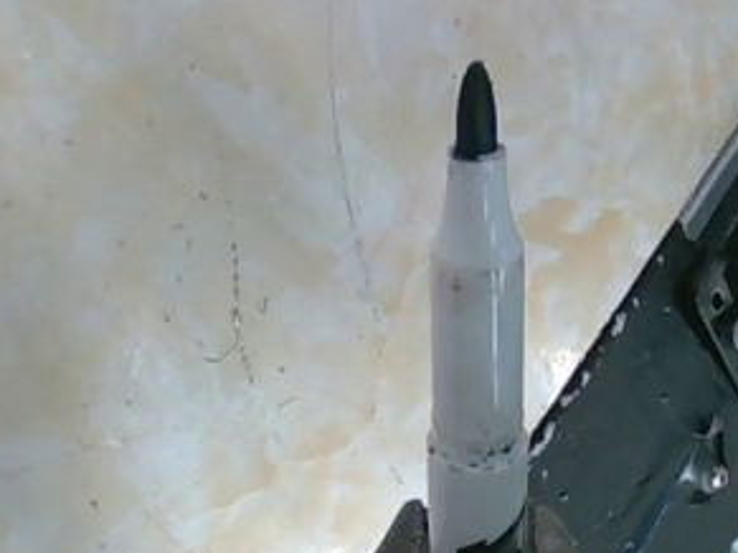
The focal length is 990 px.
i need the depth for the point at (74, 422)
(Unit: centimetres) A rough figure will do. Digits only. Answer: 21
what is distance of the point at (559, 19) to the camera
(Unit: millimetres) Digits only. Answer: 305
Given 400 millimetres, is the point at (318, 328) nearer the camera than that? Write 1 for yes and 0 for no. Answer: 1
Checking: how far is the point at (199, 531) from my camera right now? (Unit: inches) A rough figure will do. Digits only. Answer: 9
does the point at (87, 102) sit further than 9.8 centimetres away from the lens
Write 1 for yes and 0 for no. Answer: 1
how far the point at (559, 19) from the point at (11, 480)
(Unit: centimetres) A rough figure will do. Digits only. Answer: 20
